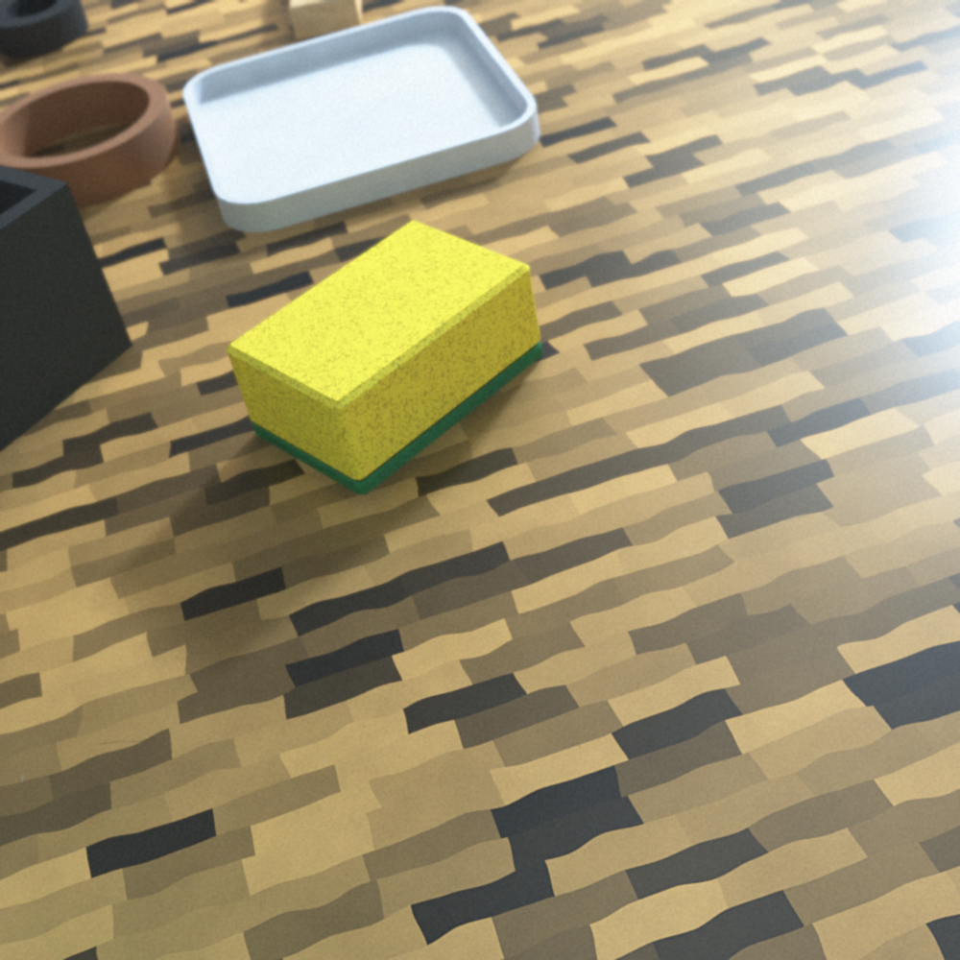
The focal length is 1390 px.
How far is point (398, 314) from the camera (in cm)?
47.7
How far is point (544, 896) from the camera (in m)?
0.349
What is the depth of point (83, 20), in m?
0.812
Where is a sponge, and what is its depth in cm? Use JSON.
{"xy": [388, 353], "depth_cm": 46.1}
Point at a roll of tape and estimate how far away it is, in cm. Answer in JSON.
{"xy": [39, 26], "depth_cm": 79.1}
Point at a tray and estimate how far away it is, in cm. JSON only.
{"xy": [357, 118], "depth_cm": 67.3}
